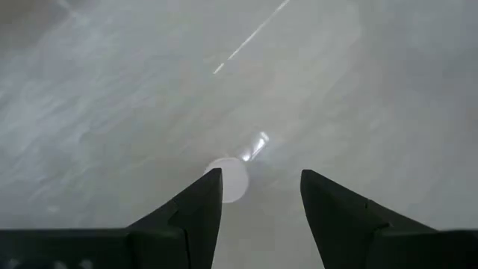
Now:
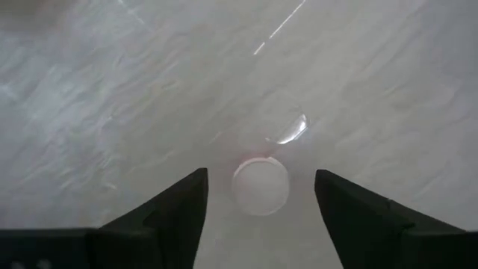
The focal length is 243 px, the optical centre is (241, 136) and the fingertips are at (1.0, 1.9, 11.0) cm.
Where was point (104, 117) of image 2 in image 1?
[81, 129]
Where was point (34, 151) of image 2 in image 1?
[7, 160]
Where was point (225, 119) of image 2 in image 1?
[192, 132]
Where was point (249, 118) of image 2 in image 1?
[213, 131]
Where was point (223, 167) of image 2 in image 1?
[192, 172]
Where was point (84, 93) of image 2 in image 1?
[60, 107]
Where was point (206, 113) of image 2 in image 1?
[175, 127]
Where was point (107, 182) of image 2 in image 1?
[84, 188]
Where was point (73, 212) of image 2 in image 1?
[47, 216]
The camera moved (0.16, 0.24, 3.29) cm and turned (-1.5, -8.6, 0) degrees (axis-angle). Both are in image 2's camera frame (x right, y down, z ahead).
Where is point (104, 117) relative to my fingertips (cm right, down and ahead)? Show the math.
In image 1: (81, 129)
Lens distortion: small
With the camera's turn undone = (81, 129) rotated by (1.5, 8.6, 0) degrees = (129, 123)
Shift in x = 129 − 104 = 25 px
Pixels from centre = 129 − 241 = -112 px
Depth = (focal length × move right − pixels from centre × move ahead) / shift = (243 × 0.16 − (-112) × 3.29) / 25 = (38.88 − (-368.48)) / 25 = 407.36 / 25 = 16.3 cm
Right of the camera = (x − centre x) × depth / focal length = (104 − 241) × 16.3 / 243 = -9.2 cm
Down from the camera = (y − centre y) × depth / focal length = (117 − 136) × 16.3 / 243 = -1.3 cm
From the fingertips = (right, down, depth) − fingertips = (-9.2, -1.3, 16.3) − (1.0, 1.9, 11.0) = (-10.2, -3.2, 5.3) cm
If I closed now, would that point be between the fingertips? no
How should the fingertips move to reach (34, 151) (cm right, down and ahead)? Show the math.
In image 1: (7, 160)
Lens distortion: small
With the camera's turn undone = (7, 160) rotated by (1.5, 8.6, 0) degrees = (69, 151)
Shift in x = 69 − 34 = 35 px
Pixels from centre = 69 − 241 = -172 px
Depth = (focal length × move right − pixels from centre × move ahead) / shift = (243 × 0.16 − (-172) × 3.29) / 35 = (38.88 − (-565.88)) / 35 = 604.76 / 35 = 17.3 cm
Right of the camera ≈ -14.9 cm
Down from the camera ≈ 1.1 cm
From the fingertips = (right, down, depth) − fingertips = (-14.9, 1.1, 17.3) − (1.0, 1.9, 11.0) = (-15.9, -0.8, 6.3) cm
If I closed now, would that point be between the fingertips? no
